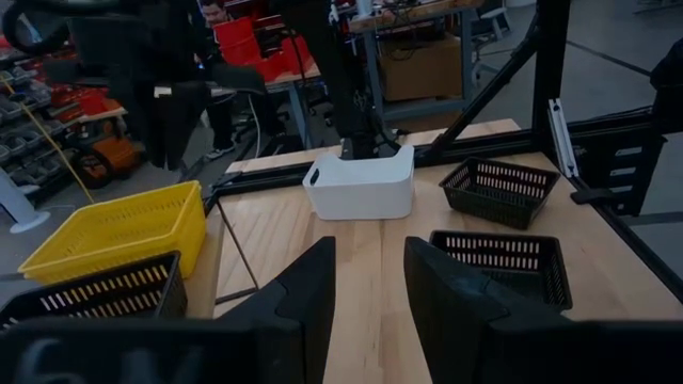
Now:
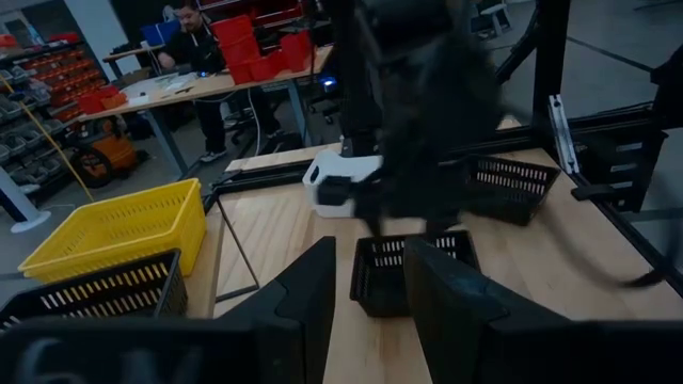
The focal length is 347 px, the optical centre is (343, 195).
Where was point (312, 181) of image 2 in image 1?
[312, 184]
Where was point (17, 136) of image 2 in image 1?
[17, 136]
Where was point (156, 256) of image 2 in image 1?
[156, 258]
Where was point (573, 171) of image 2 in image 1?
[573, 175]
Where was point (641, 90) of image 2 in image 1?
[641, 94]
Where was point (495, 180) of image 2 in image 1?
[495, 184]
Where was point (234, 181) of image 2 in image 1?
[234, 183]
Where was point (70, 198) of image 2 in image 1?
[70, 199]
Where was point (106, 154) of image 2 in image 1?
[106, 155]
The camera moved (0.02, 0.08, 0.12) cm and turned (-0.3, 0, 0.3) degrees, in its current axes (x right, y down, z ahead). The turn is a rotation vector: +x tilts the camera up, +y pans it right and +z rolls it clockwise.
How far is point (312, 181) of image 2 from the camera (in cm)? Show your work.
Same point in image 1: (312, 184)
Lens distortion: small
Without the rotation = (312, 184) rotated by (0.3, 0, -0.3) degrees = (312, 182)
Shift in y = 182 − 181 = 1 px, too small to triangulate
Depth by eye ≈ 66.4 cm
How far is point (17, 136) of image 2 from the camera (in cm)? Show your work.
Same point in image 1: (17, 136)
Lens distortion: small
Without the rotation = (17, 136) rotated by (0.3, 0, -0.3) degrees = (16, 136)
Shift in x = 16 − 17 = -1 px, too small to triangulate
Depth by eye ≈ 369.6 cm
